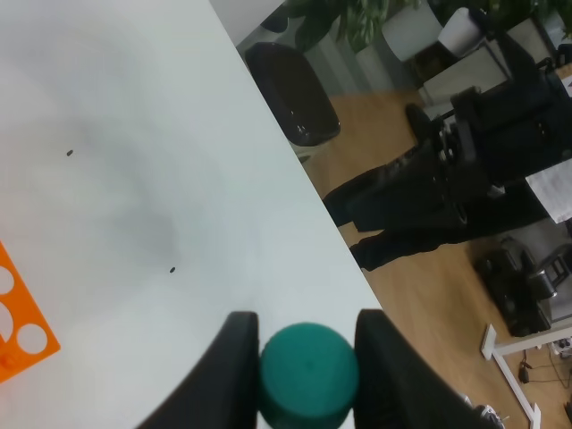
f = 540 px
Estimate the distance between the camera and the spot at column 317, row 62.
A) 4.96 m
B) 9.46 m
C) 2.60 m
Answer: C
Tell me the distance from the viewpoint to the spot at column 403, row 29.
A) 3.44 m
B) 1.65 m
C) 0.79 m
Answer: A
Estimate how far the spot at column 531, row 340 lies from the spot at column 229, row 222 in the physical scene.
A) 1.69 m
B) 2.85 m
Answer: B
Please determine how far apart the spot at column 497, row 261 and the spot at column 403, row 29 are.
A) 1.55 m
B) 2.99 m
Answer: A
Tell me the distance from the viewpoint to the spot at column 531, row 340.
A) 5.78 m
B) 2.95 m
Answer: B
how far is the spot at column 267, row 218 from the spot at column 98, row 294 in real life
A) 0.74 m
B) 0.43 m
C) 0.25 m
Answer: C
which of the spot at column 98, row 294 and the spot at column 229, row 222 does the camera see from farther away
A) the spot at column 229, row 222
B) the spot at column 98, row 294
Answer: A
